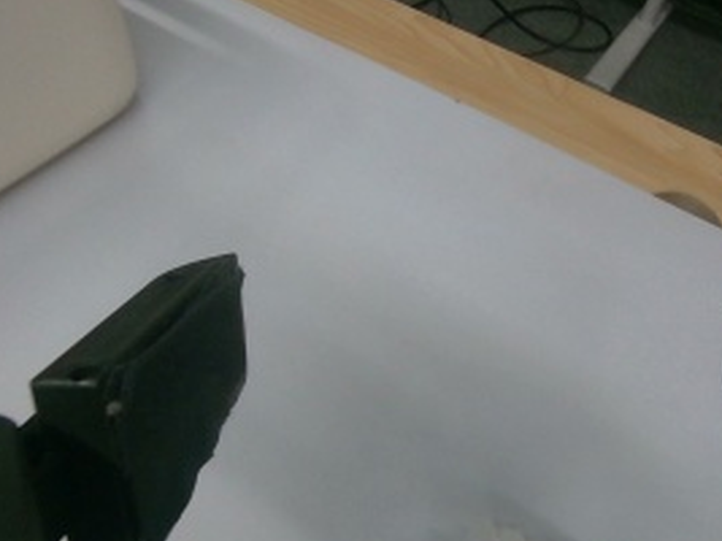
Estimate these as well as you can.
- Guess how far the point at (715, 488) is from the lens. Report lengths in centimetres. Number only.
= 22.9
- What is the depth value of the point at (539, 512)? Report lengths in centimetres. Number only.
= 22.3
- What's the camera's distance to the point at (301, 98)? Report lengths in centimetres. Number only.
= 34.9
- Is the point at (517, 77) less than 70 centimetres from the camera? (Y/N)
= Y.
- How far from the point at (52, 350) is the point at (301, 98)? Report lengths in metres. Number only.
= 0.187
